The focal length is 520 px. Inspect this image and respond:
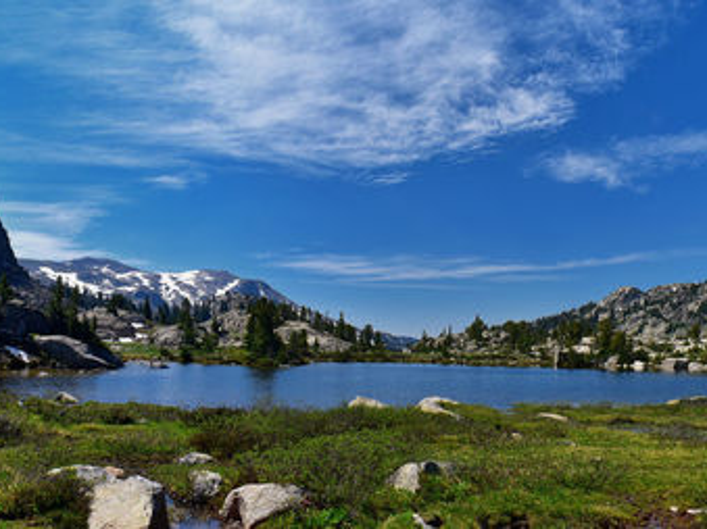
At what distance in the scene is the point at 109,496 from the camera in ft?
49.1

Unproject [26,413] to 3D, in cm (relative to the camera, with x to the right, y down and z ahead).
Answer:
(-2154, 981, 3201)

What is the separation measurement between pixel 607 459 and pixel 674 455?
4.73 meters

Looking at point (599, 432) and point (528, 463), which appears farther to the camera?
point (599, 432)

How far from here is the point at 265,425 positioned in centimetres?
2804

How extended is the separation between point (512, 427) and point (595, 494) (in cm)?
1795

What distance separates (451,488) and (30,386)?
65125mm

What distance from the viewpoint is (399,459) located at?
2189 centimetres

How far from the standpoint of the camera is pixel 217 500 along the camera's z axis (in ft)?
59.5

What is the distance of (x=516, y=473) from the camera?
19693mm

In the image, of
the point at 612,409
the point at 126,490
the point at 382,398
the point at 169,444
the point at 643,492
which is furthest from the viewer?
the point at 382,398

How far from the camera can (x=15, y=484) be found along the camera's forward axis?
15340 millimetres

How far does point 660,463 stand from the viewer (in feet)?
78.9

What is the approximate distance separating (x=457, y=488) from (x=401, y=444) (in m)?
7.85

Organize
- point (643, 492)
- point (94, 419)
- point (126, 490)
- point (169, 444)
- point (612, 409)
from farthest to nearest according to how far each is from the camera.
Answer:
point (612, 409)
point (94, 419)
point (169, 444)
point (643, 492)
point (126, 490)

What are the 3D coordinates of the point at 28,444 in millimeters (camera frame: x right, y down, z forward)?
(-16003, 8867, 23941)

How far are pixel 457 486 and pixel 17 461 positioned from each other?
1728 cm

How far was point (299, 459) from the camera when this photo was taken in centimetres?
2036

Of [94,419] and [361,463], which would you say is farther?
[94,419]

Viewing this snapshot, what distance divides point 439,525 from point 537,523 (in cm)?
282

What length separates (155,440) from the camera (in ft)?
86.8

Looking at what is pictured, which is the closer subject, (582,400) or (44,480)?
(44,480)

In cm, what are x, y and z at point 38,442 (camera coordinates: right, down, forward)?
(-1613, 912, 2498)
